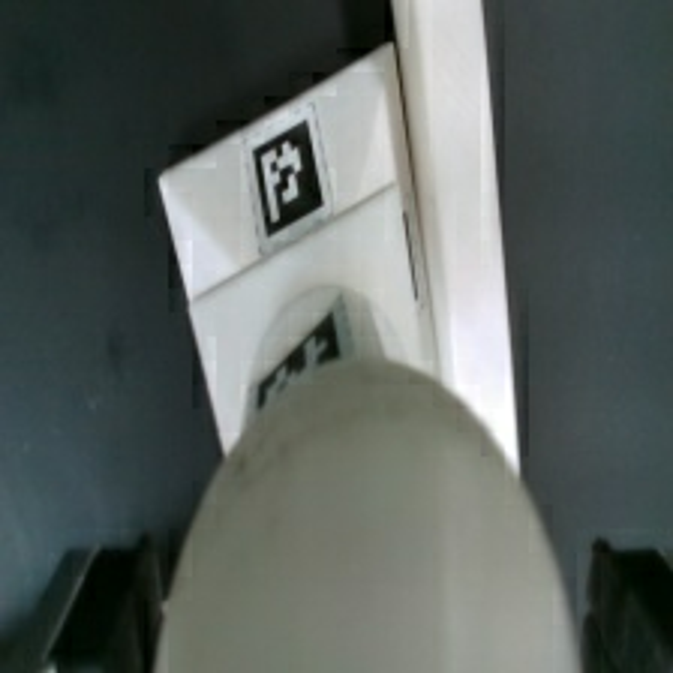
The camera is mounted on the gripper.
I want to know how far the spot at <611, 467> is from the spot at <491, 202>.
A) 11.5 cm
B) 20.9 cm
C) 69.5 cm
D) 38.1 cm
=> A)
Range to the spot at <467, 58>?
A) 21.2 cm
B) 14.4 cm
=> B)
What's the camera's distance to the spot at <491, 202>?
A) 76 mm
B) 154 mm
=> B)
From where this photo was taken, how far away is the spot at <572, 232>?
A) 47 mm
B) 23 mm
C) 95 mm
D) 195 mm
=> D)
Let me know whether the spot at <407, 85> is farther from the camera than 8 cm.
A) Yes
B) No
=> A)
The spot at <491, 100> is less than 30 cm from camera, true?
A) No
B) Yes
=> B)
